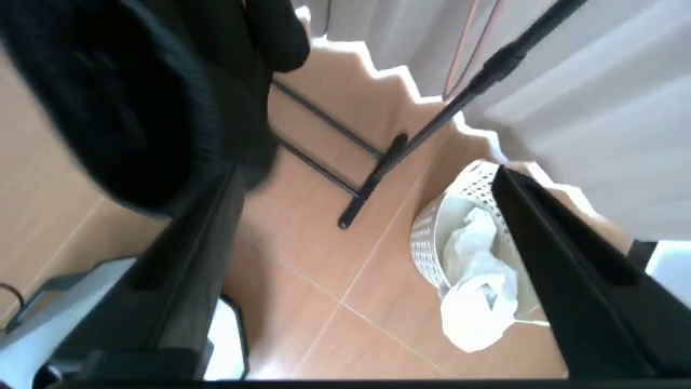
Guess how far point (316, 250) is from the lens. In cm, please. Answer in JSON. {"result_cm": 120}
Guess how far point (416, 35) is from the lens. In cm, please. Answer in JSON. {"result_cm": 109}
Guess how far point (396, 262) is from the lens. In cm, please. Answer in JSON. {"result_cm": 123}
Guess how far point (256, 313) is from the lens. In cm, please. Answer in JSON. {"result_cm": 114}
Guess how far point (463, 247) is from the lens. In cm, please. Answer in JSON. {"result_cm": 117}
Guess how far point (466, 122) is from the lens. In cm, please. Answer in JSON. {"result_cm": 129}
